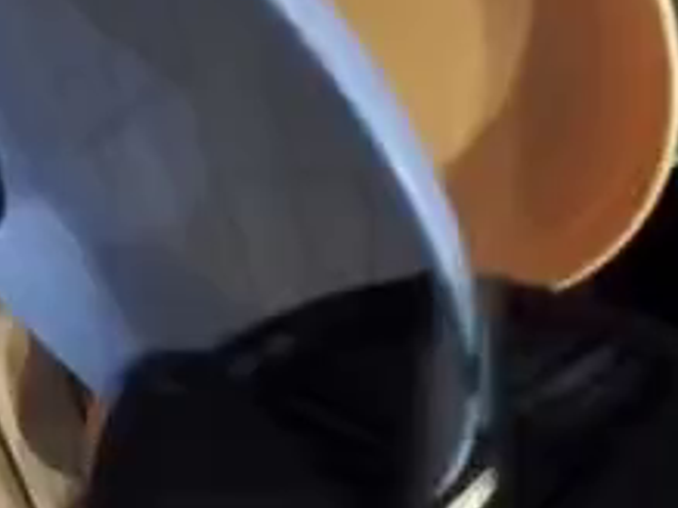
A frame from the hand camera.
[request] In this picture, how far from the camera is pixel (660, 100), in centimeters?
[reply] 23.1 centimeters.
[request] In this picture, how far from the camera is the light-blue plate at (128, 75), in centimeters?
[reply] 22.2 centimeters.
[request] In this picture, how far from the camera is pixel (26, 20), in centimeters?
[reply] 22.6 centimeters.
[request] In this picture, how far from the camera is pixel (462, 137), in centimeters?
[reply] 28.5 centimeters.
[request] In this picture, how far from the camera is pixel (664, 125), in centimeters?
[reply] 23.3 centimeters.
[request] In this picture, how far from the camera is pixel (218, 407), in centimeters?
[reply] 15.6 centimeters.
